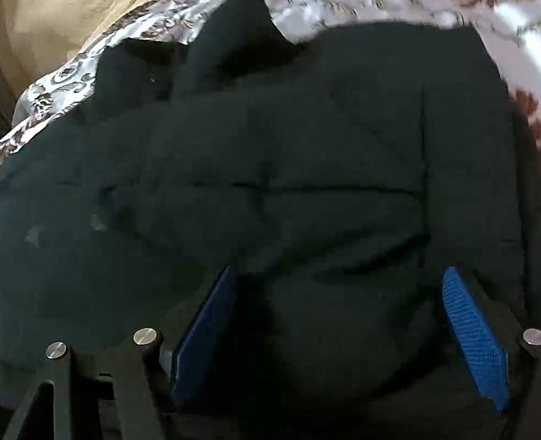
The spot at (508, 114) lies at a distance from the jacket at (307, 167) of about 94 mm.
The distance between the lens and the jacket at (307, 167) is 130 mm.
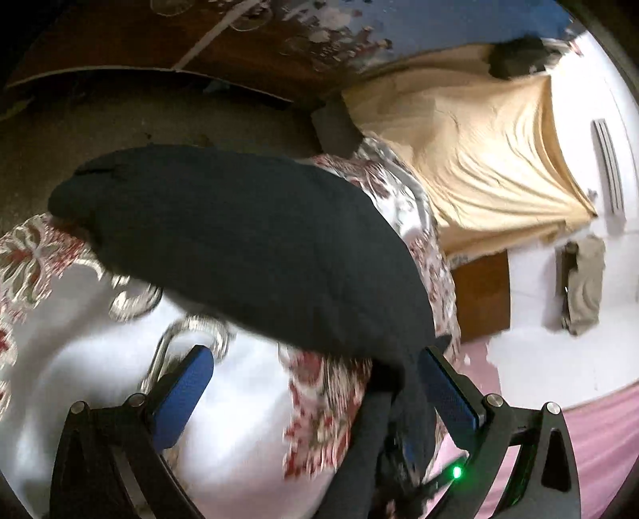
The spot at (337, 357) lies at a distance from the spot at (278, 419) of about 70 mm.
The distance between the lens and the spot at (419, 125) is 849 mm.
